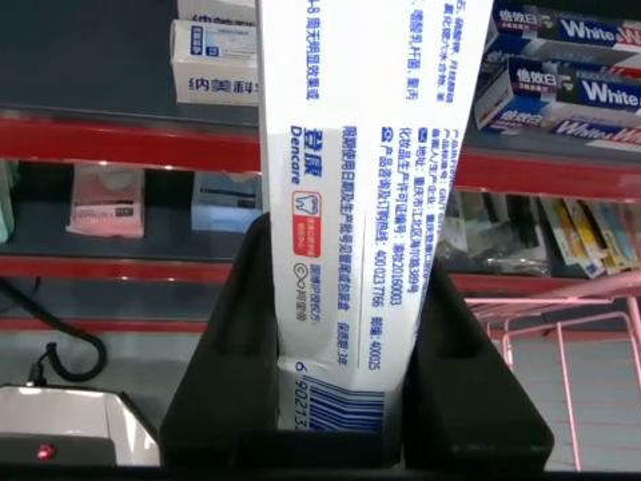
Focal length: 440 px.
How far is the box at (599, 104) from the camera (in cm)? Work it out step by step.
Actual span ≈ 6.2 cm
Edge pixels: (594, 146), (604, 74)
Apparent span = √((604 − 594)² + (146 − 74)²) = 73 px
Depth = focal length × actual span / apparent span = 440 × 6.2 / 73 = 37.4 cm
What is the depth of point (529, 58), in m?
0.381
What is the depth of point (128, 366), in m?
1.123
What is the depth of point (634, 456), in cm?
127.3
